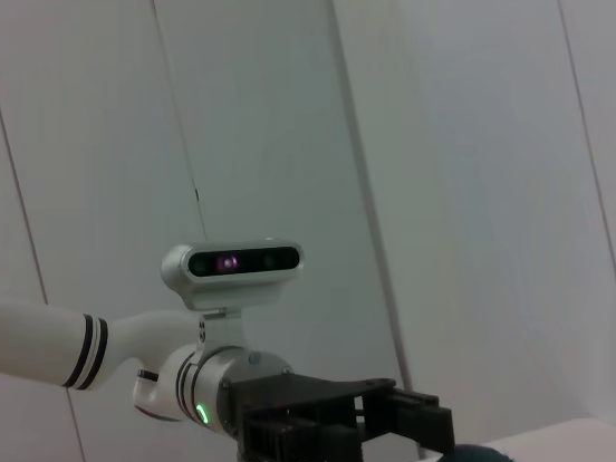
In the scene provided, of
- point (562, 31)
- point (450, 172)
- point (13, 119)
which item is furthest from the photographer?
point (13, 119)

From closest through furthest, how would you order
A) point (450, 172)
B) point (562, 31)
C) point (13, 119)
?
point (562, 31) → point (450, 172) → point (13, 119)

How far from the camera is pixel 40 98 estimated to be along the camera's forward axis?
147.7 centimetres

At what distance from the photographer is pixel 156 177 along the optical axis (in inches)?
59.94

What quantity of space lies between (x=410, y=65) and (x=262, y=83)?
50.4cm

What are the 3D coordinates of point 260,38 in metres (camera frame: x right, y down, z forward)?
(-0.106, -0.432, 1.519)

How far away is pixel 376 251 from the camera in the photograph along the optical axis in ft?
5.25

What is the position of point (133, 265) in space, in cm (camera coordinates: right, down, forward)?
(-39.6, 7.7, 153.3)

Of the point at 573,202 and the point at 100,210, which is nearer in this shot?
the point at 573,202

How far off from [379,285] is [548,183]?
0.84 metres

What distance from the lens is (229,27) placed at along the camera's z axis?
151.0 cm

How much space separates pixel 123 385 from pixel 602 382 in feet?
3.54

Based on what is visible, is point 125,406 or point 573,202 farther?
point 125,406

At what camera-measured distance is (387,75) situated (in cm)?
122.5

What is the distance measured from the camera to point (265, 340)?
5.222 ft

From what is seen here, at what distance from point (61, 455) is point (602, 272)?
4.203ft

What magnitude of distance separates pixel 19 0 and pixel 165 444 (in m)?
1.04

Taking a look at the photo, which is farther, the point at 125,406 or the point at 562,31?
the point at 125,406

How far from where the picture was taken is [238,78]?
1.52 metres

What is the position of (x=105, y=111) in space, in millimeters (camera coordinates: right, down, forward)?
(-447, -265, 1496)

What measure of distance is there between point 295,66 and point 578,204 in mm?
910

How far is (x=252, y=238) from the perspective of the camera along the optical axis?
61.63 inches

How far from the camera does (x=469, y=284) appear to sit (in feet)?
3.69
